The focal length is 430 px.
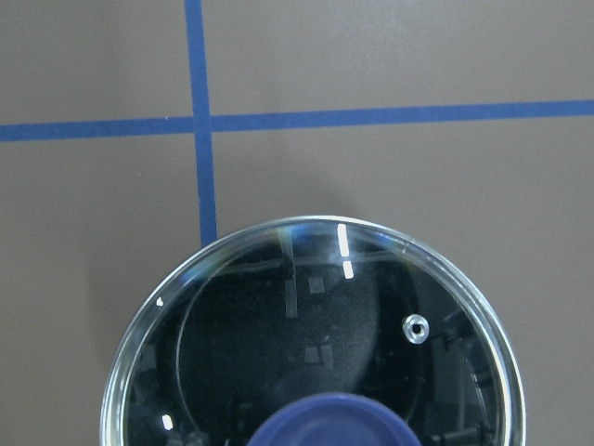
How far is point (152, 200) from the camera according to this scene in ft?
0.858

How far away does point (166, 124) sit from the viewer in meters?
0.262

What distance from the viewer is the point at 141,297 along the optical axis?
0.261 meters

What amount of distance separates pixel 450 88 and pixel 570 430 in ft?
0.775

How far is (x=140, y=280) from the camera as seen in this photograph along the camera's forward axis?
0.261 metres

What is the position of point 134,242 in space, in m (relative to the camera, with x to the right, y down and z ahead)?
(-0.099, 0.010, 0.261)

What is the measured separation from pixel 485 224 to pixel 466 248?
0.066ft

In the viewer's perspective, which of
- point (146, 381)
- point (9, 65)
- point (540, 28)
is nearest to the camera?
point (146, 381)

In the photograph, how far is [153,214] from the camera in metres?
0.262

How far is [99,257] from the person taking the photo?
0.260 metres

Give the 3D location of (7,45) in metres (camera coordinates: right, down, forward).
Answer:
(-0.173, -0.107, 0.255)

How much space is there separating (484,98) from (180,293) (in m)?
0.221

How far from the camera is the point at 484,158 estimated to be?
27.6 cm

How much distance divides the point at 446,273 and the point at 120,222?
0.191 metres

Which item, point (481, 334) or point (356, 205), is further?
point (356, 205)

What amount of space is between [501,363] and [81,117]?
275 mm

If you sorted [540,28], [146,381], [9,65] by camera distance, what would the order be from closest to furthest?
[146,381]
[9,65]
[540,28]

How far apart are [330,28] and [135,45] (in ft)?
0.393

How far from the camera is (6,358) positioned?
10.06 inches

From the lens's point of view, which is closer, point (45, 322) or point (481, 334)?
point (481, 334)

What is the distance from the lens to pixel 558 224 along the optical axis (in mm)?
280

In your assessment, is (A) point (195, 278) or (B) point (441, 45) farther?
(B) point (441, 45)

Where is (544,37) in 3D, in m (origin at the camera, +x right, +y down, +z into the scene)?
(0.161, -0.122, 0.279)
